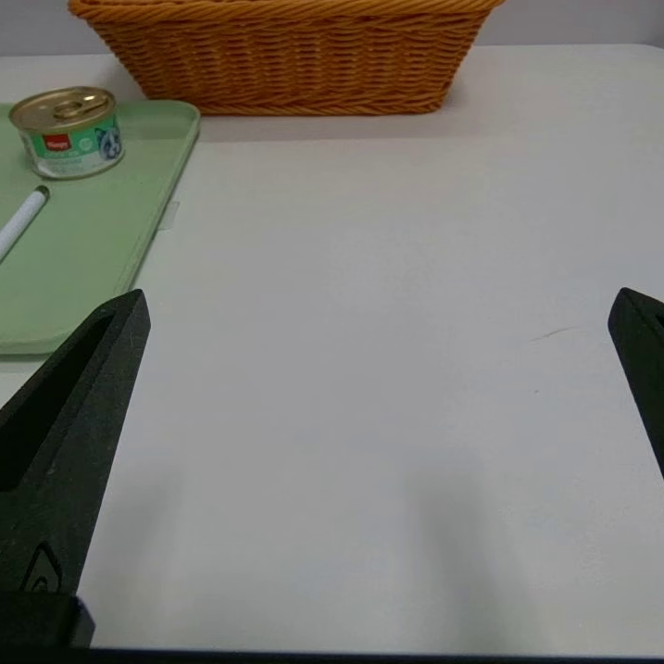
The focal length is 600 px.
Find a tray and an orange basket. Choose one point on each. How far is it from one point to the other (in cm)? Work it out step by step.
Tray: pixel (99, 248), depth ≈ 31.8 cm
Orange basket: pixel (294, 54), depth ≈ 40.4 cm
Difference across the image ≈ 17.4 cm
Depth difference = 40.4 − 31.8 = 8.6 cm
Total distance = √(difference across the image² + depth difference²) = √(17.4² + 8.6²) = 19.4 cm
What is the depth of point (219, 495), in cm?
21.0
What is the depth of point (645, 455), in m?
0.218
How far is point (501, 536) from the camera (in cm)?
19.7
